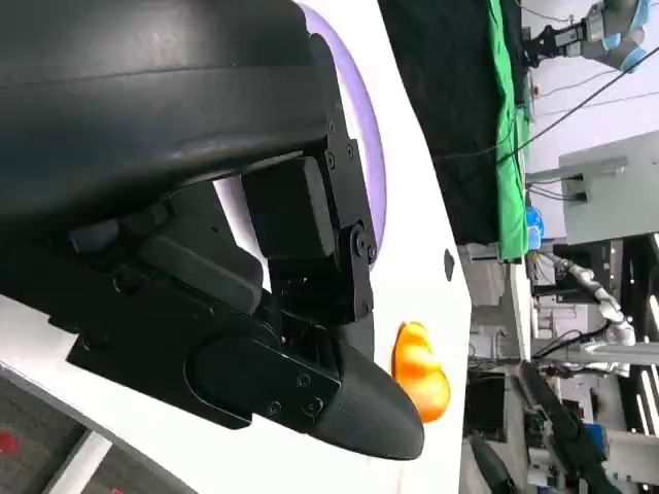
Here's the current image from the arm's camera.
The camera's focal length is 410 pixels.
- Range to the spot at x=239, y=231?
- 22.4 centimeters
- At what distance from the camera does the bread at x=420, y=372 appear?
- 40.0 centimeters
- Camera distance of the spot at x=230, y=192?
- 22.1 centimeters
